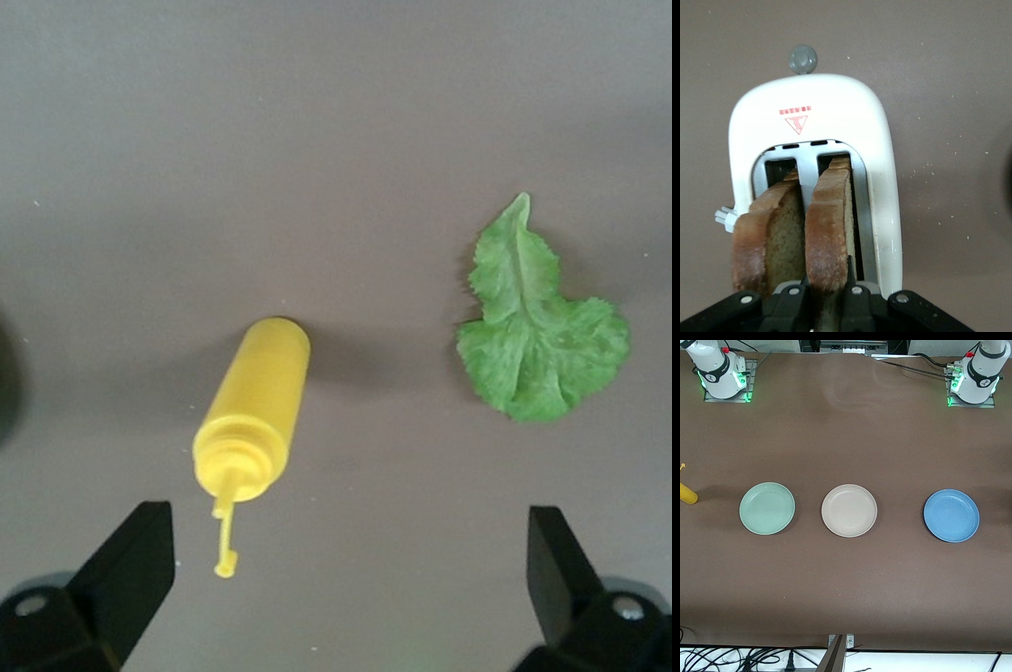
Q1. In the end effector's frame, what displacement reaches the leaf at pixel 536,336, in centimeters?
A1. right by 11.2 cm, up by 0.3 cm, forward by 26.3 cm

